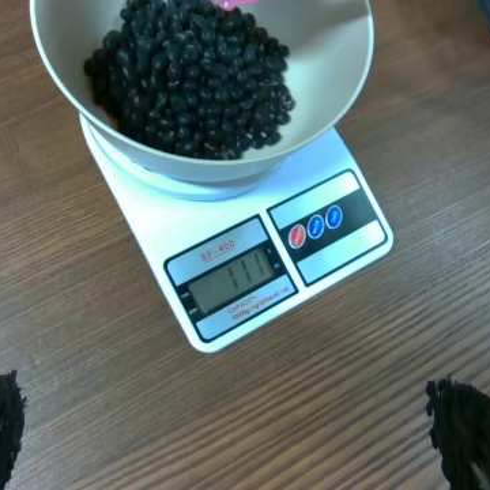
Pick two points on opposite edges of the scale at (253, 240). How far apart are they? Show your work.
True span ≈ 15.0 cm
Opposite edges: (137, 240), (337, 133)
Span in pixels = √((337 − 137)² + (240 − 133)²) = 227 px
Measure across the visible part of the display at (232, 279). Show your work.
True span ≈ 5.1 cm
Opposite edges: (195, 301), (267, 260)
Span in pixels = √((267 − 195)² + (301 − 260)²) = 83 px
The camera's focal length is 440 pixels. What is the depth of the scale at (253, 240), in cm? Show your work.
Distance from the camera = focal length × true span / span in pixels = 440 × 15.0 / 227 = 29.1 cm
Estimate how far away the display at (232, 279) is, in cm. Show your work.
Distance from the camera = focal length × true span / span in pixels = 440 × 5.1 / 83 = 27.0 cm
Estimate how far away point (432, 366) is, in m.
0.30
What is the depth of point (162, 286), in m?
0.26
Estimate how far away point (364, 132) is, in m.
0.33
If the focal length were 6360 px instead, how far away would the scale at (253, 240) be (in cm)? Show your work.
Distance from the camera = focal length × true span / span in pixels = 6360 × 15.0 / 227 = 420.3 cm
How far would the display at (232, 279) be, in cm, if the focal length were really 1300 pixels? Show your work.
Distance from the camera = focal length × true span / span in pixels = 1300 × 5.1 / 83 = 79.9 cm
